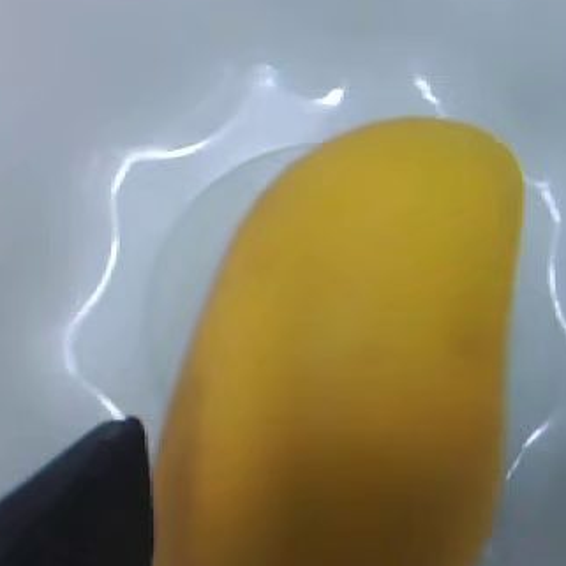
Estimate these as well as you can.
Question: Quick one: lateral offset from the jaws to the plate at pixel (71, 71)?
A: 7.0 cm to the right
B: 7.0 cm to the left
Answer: B: 7.0 cm to the left

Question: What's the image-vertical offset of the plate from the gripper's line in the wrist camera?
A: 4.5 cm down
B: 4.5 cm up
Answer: B: 4.5 cm up

